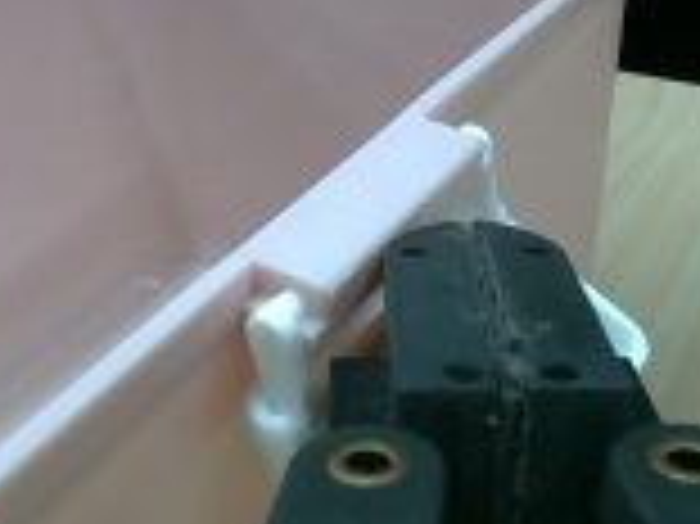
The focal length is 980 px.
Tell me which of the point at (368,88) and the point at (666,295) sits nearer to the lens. The point at (368,88).
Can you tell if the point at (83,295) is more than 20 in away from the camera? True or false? False.
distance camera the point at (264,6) About 9.3 in.
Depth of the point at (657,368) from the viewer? About 10.1 in.
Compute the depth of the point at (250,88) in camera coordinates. About 10.0 in.
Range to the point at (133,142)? About 11.2 in.
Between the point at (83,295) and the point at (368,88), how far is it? About 4.5 in.
